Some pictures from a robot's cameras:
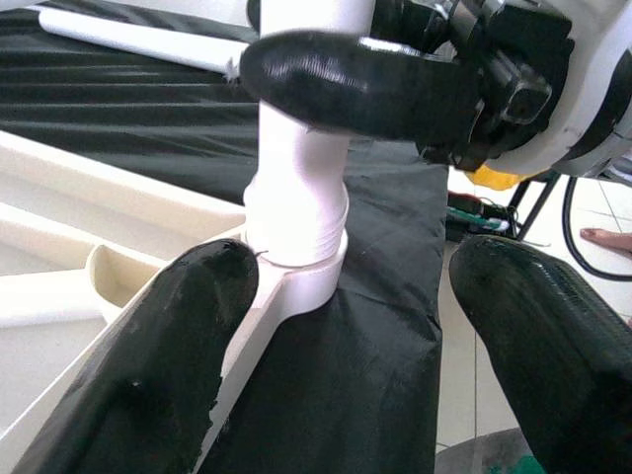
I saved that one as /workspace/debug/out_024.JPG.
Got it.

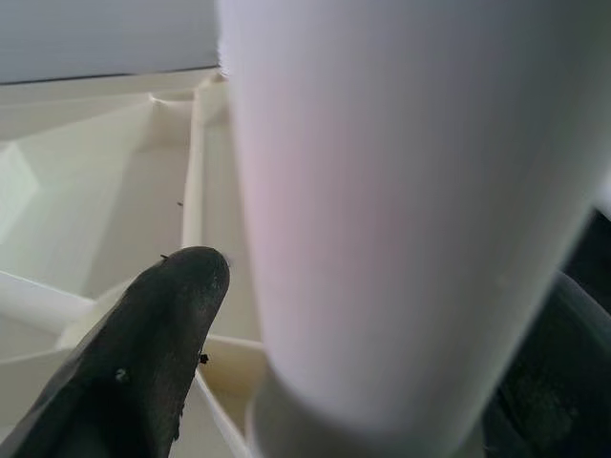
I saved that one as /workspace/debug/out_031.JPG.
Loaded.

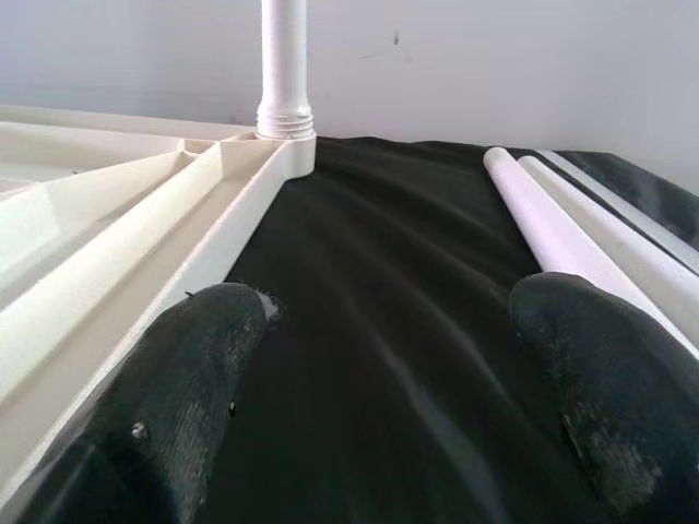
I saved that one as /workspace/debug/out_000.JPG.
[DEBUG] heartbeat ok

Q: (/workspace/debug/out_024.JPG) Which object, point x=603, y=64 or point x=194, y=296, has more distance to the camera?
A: point x=603, y=64
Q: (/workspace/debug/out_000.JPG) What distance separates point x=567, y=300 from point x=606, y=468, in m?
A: 0.030
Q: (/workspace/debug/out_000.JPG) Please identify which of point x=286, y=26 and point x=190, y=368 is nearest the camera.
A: point x=190, y=368
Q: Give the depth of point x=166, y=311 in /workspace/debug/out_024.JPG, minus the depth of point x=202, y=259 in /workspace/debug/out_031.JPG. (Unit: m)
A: -0.023
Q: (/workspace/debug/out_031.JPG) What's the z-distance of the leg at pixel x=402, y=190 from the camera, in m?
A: 0.044
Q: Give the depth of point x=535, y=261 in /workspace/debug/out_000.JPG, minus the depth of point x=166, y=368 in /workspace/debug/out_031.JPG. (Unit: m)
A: 0.222
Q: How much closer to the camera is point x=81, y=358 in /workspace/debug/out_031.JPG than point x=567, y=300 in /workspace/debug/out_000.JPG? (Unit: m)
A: 0.024
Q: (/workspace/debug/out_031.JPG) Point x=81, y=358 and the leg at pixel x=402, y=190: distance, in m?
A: 0.054
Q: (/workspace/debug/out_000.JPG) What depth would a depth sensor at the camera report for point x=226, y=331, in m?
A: 0.081
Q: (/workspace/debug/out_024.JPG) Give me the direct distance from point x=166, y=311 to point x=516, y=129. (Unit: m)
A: 0.110
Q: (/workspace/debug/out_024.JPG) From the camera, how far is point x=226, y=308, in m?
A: 0.086
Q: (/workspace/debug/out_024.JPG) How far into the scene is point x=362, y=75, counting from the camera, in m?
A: 0.078
